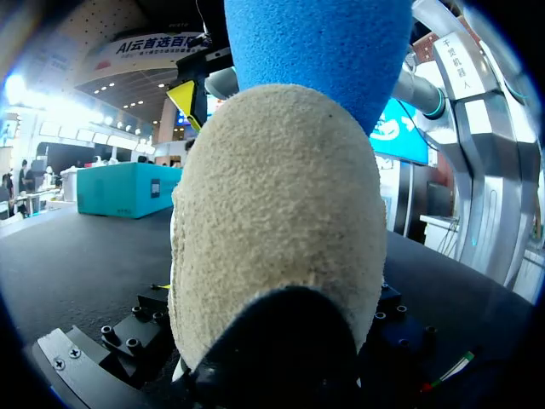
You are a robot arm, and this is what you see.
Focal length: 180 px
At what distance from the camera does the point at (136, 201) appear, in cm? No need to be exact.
35
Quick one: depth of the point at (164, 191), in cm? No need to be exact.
51
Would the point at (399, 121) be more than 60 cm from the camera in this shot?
yep
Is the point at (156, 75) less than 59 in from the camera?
nope
